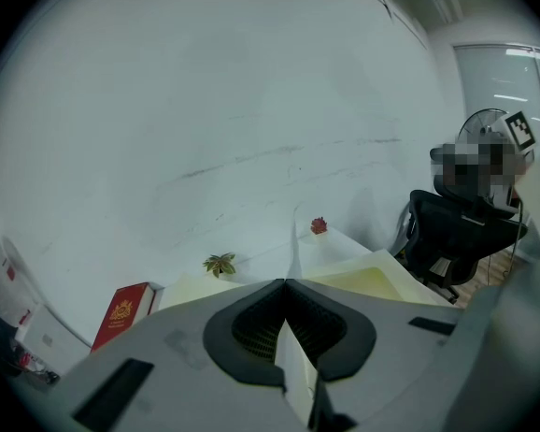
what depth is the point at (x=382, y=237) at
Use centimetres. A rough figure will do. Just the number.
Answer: 77
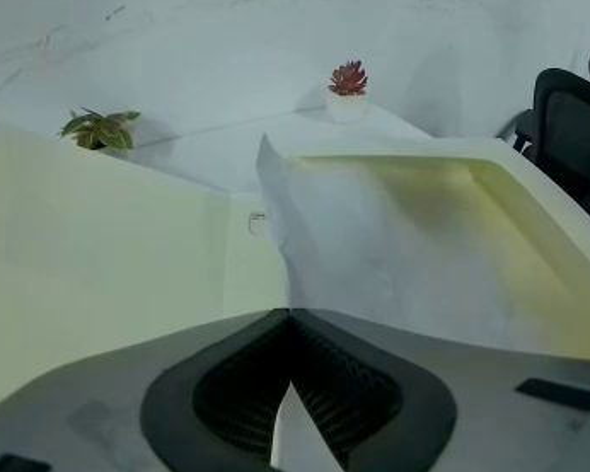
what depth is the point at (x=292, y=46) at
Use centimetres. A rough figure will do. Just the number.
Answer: 30
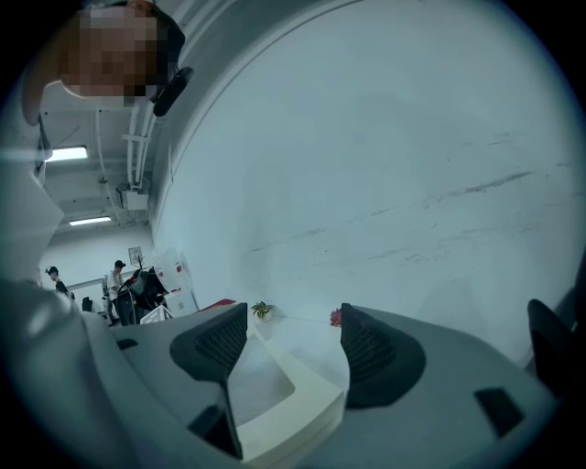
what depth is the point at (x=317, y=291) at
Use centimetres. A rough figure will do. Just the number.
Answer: 43
